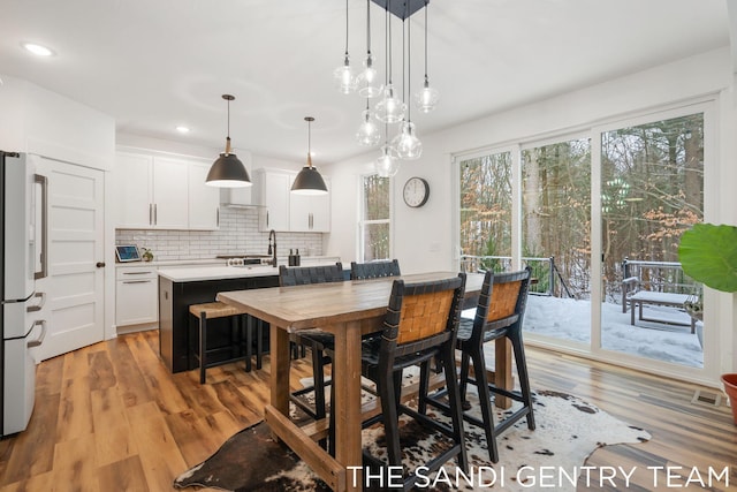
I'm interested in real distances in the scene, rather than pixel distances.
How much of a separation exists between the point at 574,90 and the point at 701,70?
920 millimetres

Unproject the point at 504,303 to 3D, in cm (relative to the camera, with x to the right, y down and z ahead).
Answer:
(80, 34, 209)

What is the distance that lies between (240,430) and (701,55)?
14.1ft

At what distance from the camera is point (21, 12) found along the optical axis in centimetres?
229

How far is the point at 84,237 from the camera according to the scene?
12.6 ft

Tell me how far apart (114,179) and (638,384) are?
19.1 feet

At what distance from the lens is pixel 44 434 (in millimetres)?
2100

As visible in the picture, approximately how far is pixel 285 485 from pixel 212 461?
0.45 m

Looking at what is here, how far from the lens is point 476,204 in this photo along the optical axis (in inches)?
175

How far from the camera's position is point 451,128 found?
454cm

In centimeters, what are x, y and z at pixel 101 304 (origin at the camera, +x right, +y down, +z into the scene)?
(-303, 67, 405)

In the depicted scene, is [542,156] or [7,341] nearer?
[7,341]

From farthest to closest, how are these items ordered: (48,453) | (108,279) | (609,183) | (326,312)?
(108,279) → (609,183) → (48,453) → (326,312)

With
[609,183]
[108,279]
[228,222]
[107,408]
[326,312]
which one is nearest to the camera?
[326,312]

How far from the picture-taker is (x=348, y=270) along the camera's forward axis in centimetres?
379

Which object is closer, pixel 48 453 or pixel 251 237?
pixel 48 453

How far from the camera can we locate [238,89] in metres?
3.41

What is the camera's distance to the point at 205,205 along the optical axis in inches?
203

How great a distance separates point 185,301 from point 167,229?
228 centimetres

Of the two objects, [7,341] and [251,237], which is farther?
[251,237]

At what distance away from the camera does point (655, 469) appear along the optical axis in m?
1.79

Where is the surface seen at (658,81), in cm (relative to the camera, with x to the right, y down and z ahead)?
(242, -138, 299)

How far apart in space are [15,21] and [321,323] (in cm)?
300
